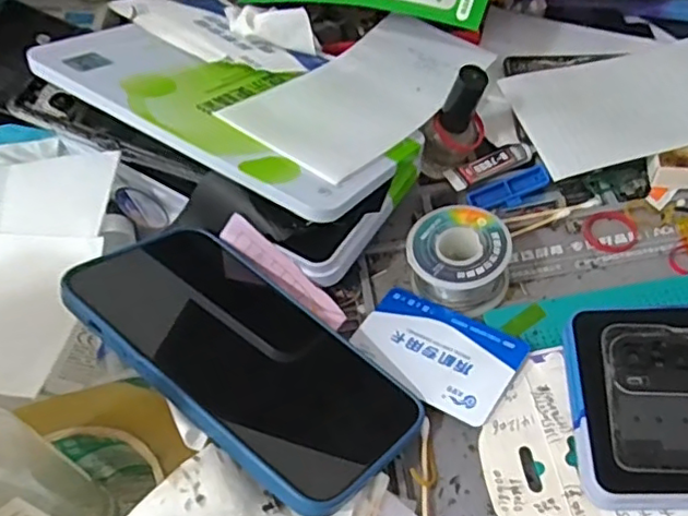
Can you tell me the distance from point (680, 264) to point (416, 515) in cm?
20.8

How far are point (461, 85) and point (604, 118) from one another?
10.0 cm

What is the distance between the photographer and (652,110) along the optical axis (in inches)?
15.28

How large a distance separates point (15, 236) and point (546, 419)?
0.287 metres

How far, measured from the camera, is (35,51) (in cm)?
37.8

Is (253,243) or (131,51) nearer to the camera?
(253,243)

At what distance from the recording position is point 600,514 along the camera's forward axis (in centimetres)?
25.5

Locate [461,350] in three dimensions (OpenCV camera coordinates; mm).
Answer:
(60, 47, 316)

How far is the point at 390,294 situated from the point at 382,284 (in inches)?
0.46

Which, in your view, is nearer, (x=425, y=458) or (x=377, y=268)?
(x=425, y=458)

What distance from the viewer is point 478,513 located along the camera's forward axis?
269 millimetres

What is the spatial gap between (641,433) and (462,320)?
0.106m

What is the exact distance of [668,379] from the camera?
280 millimetres

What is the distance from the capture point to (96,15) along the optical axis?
0.452 metres

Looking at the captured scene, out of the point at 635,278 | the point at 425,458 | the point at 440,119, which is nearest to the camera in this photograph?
the point at 425,458

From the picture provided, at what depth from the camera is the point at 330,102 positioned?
0.382 m

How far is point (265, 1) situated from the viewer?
44.3 cm

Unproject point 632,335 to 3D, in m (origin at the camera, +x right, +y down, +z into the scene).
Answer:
(0.142, 0.038, 0.295)

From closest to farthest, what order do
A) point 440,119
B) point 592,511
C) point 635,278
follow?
1. point 592,511
2. point 635,278
3. point 440,119

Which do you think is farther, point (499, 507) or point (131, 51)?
point (131, 51)

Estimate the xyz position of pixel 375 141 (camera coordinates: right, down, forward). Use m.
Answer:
(0.019, -0.061, 0.351)

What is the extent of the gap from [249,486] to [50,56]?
0.251m

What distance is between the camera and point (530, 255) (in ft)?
1.183
